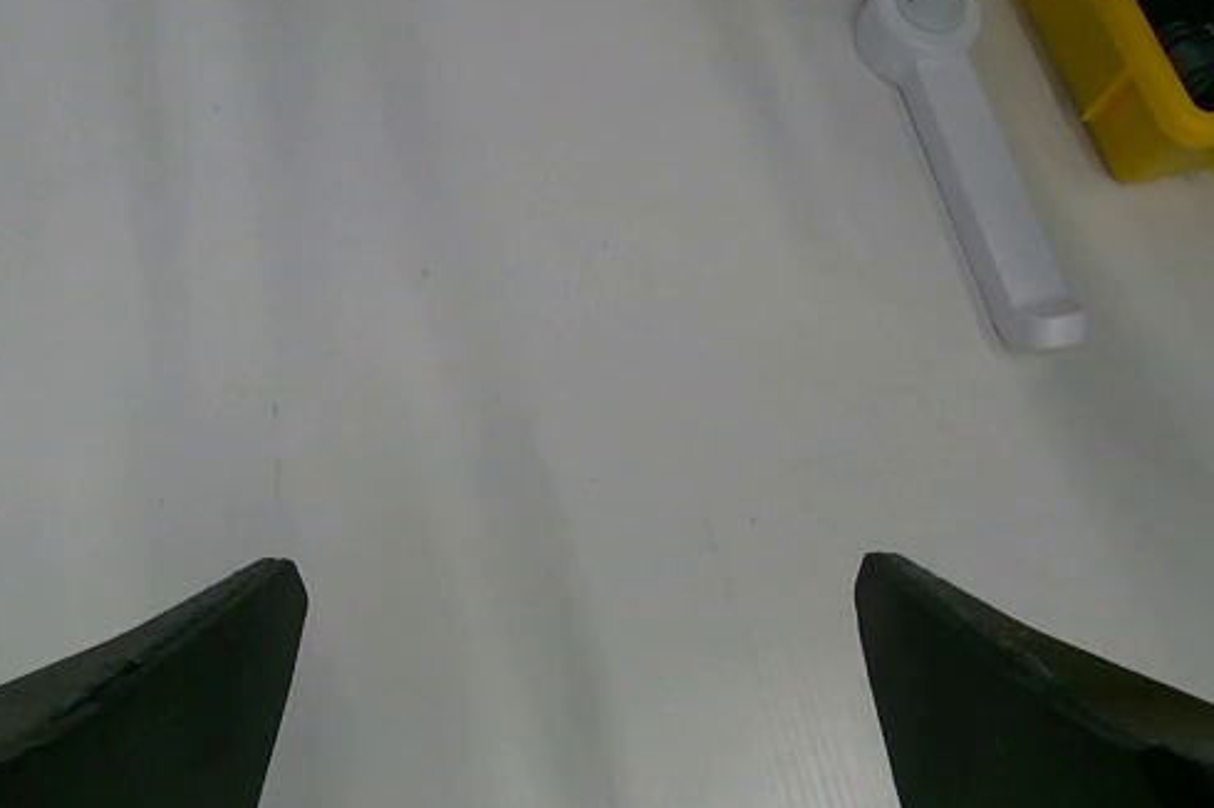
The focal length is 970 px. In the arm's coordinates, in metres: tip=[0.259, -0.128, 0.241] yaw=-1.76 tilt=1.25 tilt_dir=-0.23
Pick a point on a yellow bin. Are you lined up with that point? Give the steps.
Yellow bin: pixel (1150, 130)
Going straight down, the gripper lands at: (507, 733)
Offset right in the image ≈ 0.298 m
Offset up in the image ≈ 0.276 m
Image right, in the arm's axes = (cos(yaw), sin(yaw)) = (cos(-1.76), sin(-1.76)) = (-0.188, -0.982)
Image up, in the arm's axes = (-sin(yaw), cos(yaw)) = (0.982, -0.188)
Move = offset right · image right + offset up · image up = 0.298 · (-0.188, -0.982) + 0.276 · (0.982, -0.188) = (0.215, -0.345) m
Goal = tip + move = (0.259, -0.128) + (0.215, -0.345) = (0.474, -0.473) m
Distance to move = √(0.215² + (-0.345)²) = 0.407 m
Lined up (within 0.02 m)? 0.407 ≥ 0.02, so no
